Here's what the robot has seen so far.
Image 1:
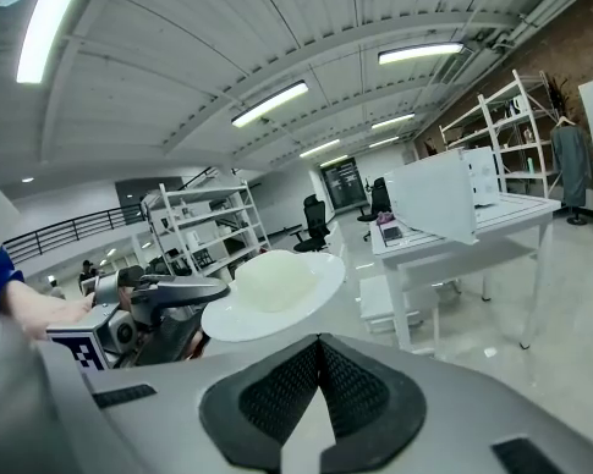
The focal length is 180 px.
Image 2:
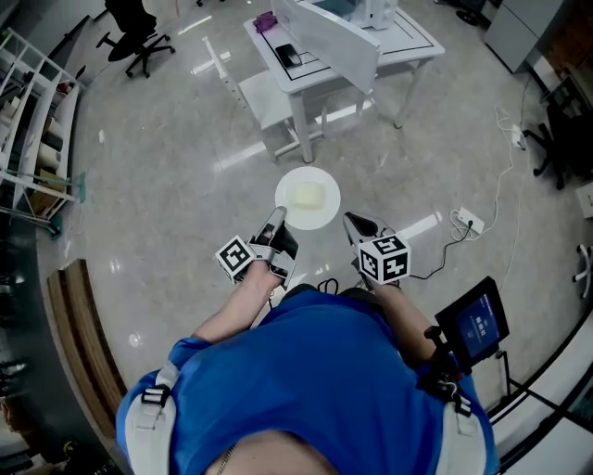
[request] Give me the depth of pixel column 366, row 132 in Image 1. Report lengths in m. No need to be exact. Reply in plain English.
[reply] Pixel column 366, row 132 in Image 1 appears at a camera distance of 4.7 m.
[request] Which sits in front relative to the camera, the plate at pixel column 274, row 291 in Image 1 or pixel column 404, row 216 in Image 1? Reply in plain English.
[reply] Looking at the plate at pixel column 274, row 291 in Image 1 and pixel column 404, row 216 in Image 1, the camera sits closer to the plate at pixel column 274, row 291 in Image 1.
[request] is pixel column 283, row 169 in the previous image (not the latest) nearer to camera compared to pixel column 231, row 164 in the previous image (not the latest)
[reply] No.
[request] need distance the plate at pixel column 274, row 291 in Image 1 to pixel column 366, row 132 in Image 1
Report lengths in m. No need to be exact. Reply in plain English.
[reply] In the real scene, the plate at pixel column 274, row 291 in Image 1 and pixel column 366, row 132 in Image 1 are separated by 5.8 m, point to point.
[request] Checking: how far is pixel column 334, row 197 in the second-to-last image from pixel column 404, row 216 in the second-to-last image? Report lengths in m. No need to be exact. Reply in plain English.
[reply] Between pixel column 334, row 197 in the second-to-last image and pixel column 404, row 216 in the second-to-last image, the distance is 4.7 m.
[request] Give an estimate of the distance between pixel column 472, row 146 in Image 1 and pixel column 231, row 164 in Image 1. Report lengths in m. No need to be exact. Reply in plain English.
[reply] Straight-line distance, pixel column 472, row 146 in Image 1 to pixel column 231, row 164 in Image 1: 5.7 m.
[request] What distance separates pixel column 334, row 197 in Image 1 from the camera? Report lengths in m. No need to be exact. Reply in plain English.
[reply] The camera depth at pixel column 334, row 197 in Image 1 is 5.3 m.
